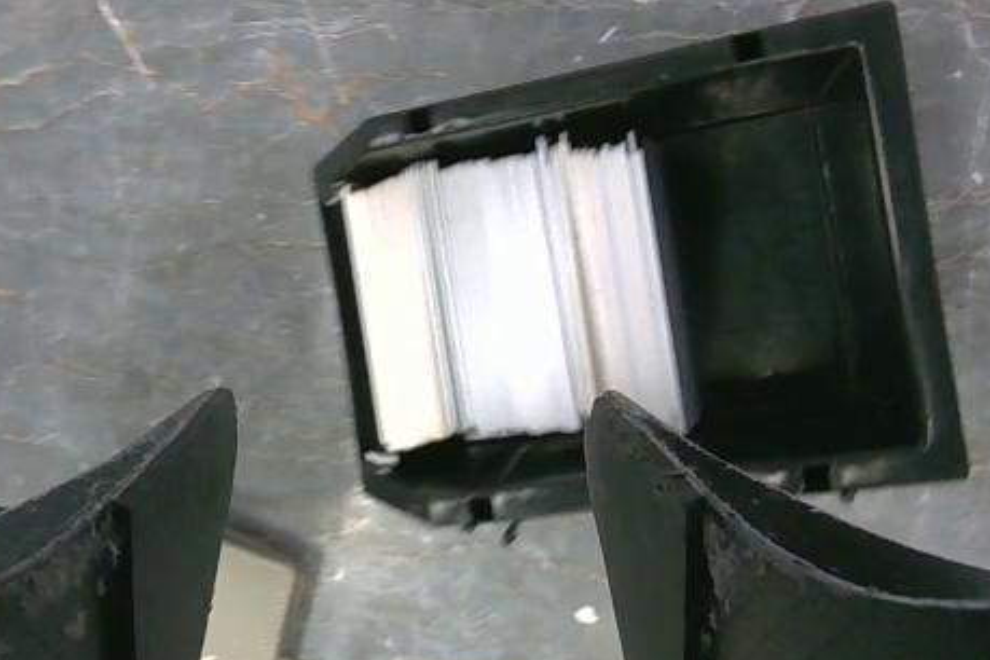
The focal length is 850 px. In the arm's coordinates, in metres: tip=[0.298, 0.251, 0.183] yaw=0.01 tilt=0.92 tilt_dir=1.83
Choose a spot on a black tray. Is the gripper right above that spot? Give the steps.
Black tray: pixel (779, 124)
Where the gripper would land: (525, 364)
Gap right in the picture ≈ 0.078 m
Gap up in the picture ≈ 0.078 m
Picture right, in the arm's axes = (cos(yaw), sin(yaw)) = (cos(0.01), sin(0.01)) = (1.000, 0.010)
Picture up, in the arm's axes = (-sin(yaw), cos(yaw)) = (-0.010, 1.000)
Move = gap right × picture right + gap up × picture up = 0.078 × (1.000, 0.010) + 0.078 × (-0.010, 1.000) = (0.077, 0.079) m
Target = tip + move = (0.298, 0.251) + (0.077, 0.079) = (0.375, 0.330) m
Length of the move = √(0.077² + 0.079²) = 0.110 m
Lined up (within 0.02 m)? 0.110 ≥ 0.02, so no
